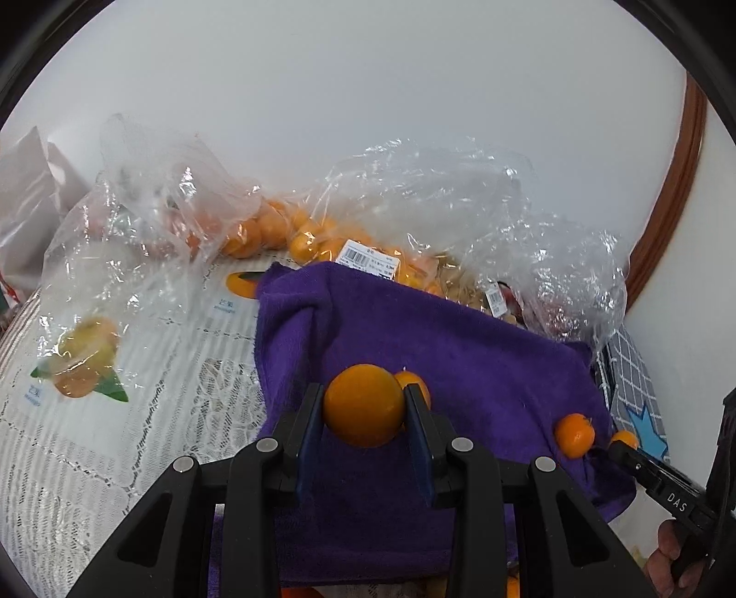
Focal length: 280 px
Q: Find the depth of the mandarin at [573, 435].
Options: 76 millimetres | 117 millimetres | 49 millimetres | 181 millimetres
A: 181 millimetres
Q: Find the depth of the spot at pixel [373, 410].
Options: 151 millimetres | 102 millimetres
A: 102 millimetres
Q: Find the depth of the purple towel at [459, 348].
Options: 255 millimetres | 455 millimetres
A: 255 millimetres
